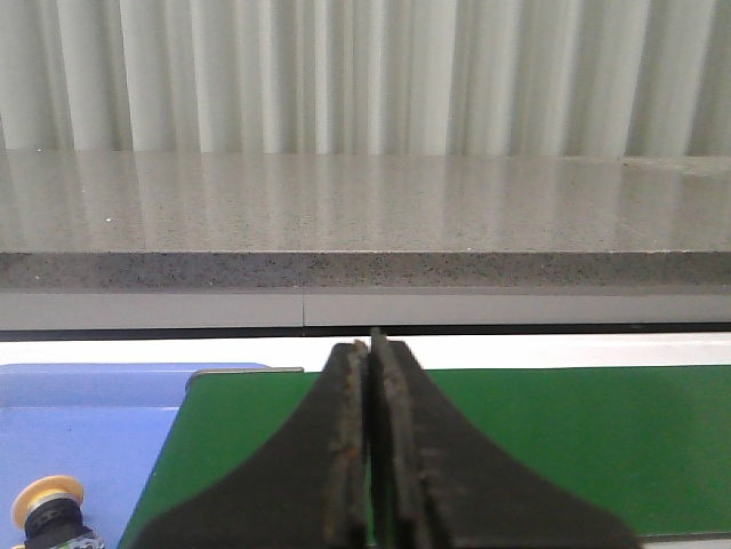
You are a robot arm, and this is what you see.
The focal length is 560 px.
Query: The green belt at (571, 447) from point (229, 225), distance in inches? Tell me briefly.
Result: Straight line: 17 inches.
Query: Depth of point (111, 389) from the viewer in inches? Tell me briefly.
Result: Maybe 18 inches.
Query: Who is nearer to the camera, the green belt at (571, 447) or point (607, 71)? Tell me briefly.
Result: The green belt at (571, 447), I think.
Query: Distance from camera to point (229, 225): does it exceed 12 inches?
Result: yes
